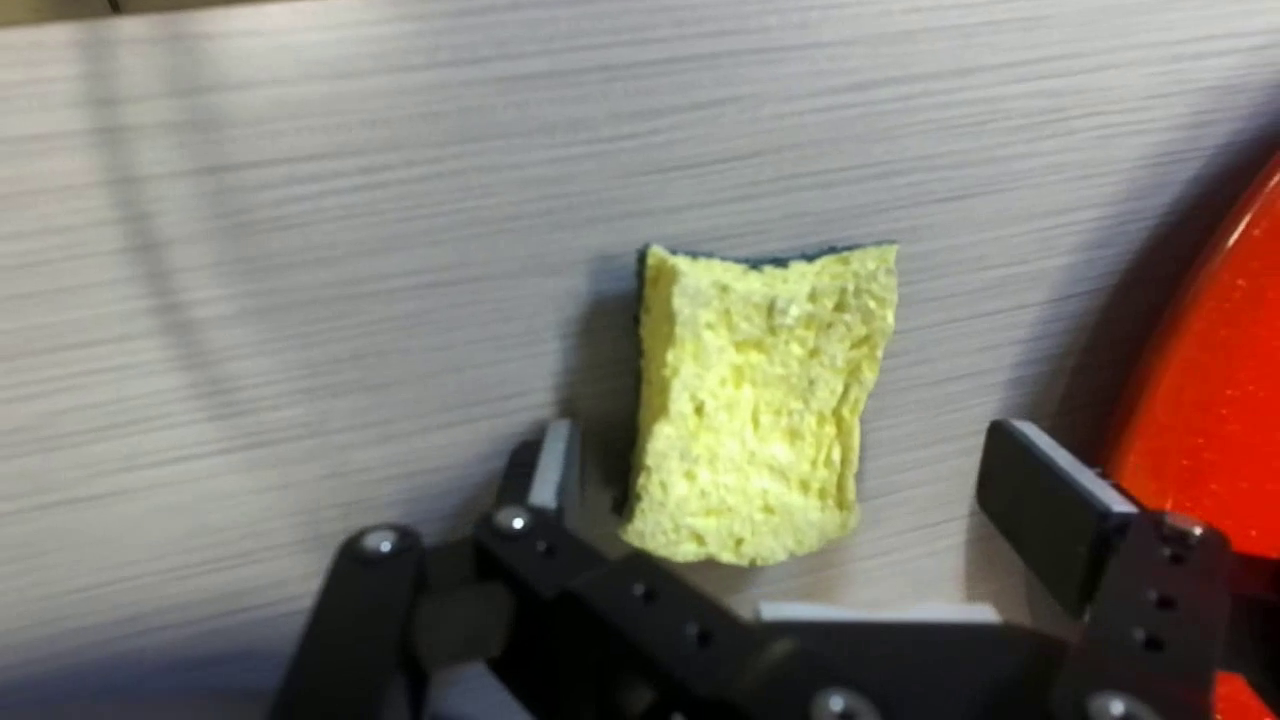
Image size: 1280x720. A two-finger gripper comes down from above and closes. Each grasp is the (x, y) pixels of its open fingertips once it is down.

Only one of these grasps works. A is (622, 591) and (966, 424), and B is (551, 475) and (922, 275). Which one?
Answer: B

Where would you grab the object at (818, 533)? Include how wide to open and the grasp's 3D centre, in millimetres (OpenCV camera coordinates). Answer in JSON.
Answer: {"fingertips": [[579, 375], [883, 390]], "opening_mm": 69, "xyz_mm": [22, 5, 155]}

